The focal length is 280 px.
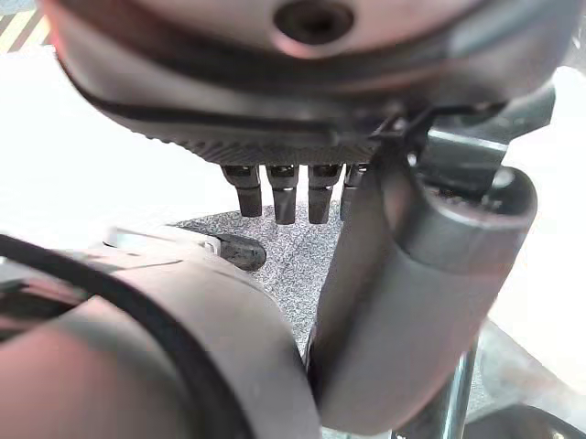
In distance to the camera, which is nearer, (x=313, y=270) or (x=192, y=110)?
(x=192, y=110)

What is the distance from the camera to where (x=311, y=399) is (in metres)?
0.087

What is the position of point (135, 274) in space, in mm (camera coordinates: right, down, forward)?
(-66, 17, 108)

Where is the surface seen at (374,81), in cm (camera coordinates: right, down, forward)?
(1.3, -2.8, 5.3)

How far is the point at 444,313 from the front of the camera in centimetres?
6.5

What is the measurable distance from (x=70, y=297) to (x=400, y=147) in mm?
114

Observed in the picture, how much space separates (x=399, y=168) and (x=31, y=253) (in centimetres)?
12.4

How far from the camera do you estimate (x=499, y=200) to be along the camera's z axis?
0.204ft

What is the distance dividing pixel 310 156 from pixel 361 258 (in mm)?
31

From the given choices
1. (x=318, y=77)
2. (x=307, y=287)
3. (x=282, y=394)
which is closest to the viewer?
(x=318, y=77)

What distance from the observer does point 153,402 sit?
64 millimetres

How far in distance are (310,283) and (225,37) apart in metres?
0.570

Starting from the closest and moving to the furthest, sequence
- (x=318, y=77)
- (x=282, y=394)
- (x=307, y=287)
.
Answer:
(x=318, y=77) < (x=282, y=394) < (x=307, y=287)

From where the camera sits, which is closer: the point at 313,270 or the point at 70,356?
the point at 70,356

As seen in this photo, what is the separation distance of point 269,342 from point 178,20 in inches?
3.21

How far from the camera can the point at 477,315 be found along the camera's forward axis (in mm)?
66

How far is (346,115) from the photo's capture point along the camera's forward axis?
0.059m

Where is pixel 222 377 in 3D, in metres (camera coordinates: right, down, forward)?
(-0.022, 0.038, 0.071)

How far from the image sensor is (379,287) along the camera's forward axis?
6.5 centimetres

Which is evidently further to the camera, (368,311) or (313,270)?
(313,270)

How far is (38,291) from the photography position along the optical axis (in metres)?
0.093

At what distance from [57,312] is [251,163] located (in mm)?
78

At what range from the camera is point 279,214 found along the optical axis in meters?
0.179
